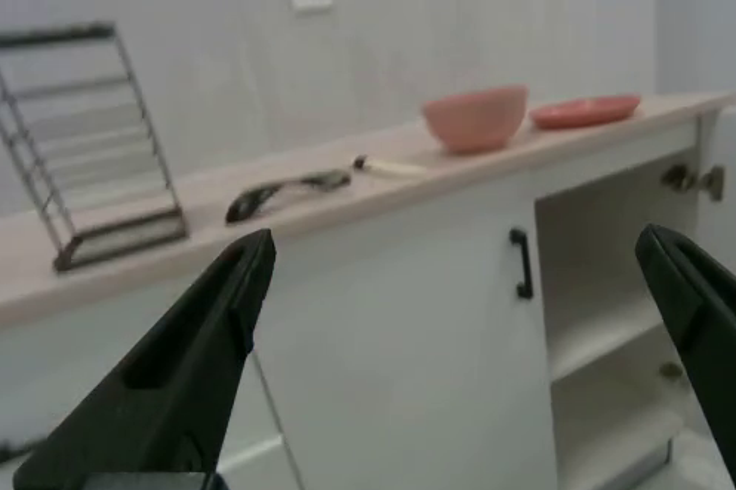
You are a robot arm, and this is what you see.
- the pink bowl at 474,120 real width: 7.5 cm.
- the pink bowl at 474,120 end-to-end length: 12.6 cm.
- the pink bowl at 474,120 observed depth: 62.2 cm.
